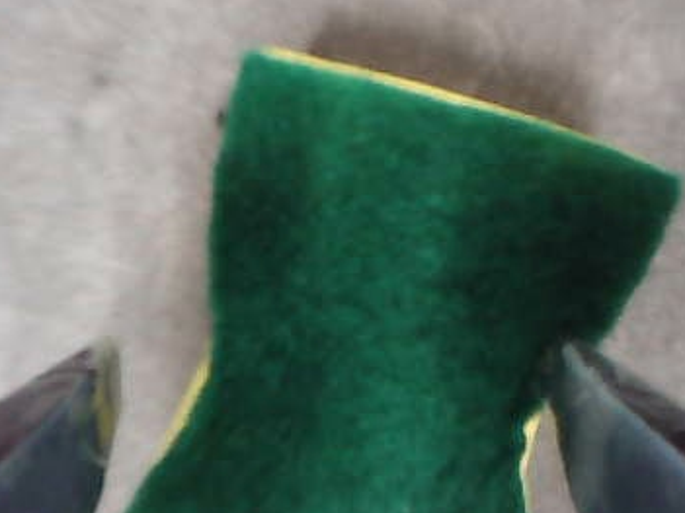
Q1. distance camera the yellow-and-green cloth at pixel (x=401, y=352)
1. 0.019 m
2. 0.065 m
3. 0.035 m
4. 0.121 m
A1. 4

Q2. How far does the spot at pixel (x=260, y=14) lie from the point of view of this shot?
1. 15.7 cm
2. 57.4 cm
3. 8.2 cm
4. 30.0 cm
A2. 1

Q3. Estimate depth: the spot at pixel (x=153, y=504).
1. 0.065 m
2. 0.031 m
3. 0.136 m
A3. 3

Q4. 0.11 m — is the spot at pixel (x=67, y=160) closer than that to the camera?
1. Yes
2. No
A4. 2

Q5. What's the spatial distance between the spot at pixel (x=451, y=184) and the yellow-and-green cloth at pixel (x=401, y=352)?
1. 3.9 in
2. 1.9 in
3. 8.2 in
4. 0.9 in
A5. 4

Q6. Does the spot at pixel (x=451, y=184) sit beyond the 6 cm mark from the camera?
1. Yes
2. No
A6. 1

